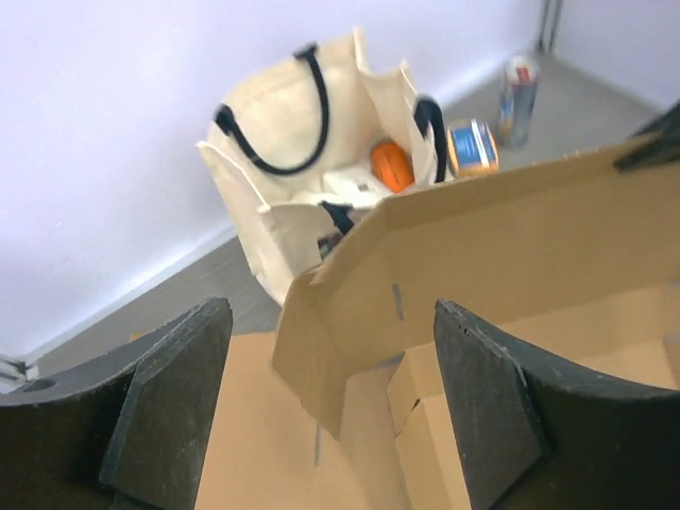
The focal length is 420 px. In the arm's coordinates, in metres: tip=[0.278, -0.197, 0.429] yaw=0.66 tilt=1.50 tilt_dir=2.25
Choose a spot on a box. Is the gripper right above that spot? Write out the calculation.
Box: pixel (558, 250)
Where the gripper would land: (418, 473)
Error right in the picture ≈ 0.132 m
Error up in the picture ≈ 0.103 m
Picture right, in the arm's axes = (cos(yaw), sin(yaw)) = (cos(0.66), sin(0.66)) = (0.790, 0.613)
Picture up, in the arm's axes = (-sin(yaw), cos(yaw)) = (-0.613, 0.790)
Move = error right · picture right + error up · picture up = 0.132 · (0.790, 0.613) + 0.103 · (-0.613, 0.790) = (0.041, 0.162) m
Target = tip + move = (0.278, -0.197) + (0.041, 0.162) = (0.319, -0.035) m
Length of the move = √(0.041² + 0.162²) = 0.167 m
Lined up (within 0.02 m)? 0.167 ≥ 0.02, so no
